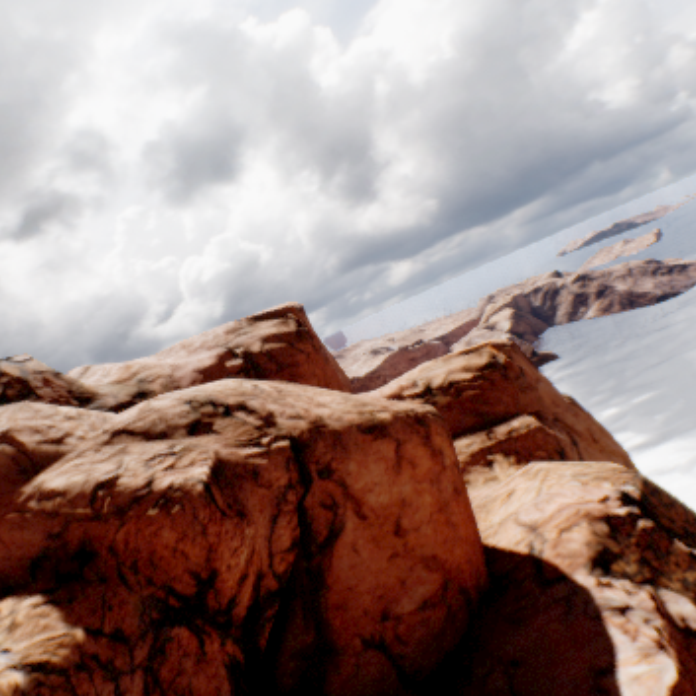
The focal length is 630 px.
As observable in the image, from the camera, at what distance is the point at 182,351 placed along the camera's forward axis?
32.5 meters

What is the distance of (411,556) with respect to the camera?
2447 centimetres

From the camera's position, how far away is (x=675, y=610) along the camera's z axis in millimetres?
23218

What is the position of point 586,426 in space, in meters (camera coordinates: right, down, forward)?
(17.15, 5.72, 50.23)

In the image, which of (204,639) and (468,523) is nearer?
(204,639)

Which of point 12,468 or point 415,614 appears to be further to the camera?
point 415,614

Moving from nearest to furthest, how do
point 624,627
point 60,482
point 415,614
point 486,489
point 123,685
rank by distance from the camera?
point 123,685
point 60,482
point 624,627
point 415,614
point 486,489

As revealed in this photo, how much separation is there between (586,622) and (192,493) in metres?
13.8

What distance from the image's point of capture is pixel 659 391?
279ft

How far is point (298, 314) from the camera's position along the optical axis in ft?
120

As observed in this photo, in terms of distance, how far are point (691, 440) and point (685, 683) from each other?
177 ft

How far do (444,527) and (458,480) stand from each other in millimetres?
2412

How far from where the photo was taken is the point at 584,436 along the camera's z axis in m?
48.8

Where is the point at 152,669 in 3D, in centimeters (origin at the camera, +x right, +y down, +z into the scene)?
(-531, 859, 1691)

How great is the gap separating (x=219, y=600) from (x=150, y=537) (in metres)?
2.82

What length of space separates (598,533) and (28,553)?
20336 mm

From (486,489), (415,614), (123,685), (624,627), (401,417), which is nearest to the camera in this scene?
(123,685)

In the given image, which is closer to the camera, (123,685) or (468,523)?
(123,685)

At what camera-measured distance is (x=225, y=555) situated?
743 inches

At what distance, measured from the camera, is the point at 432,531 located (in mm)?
25272

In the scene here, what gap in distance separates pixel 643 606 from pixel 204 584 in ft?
47.4

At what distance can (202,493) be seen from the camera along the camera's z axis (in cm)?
1923

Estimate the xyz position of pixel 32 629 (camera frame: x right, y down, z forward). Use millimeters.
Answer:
(-8205, 7300, 15831)
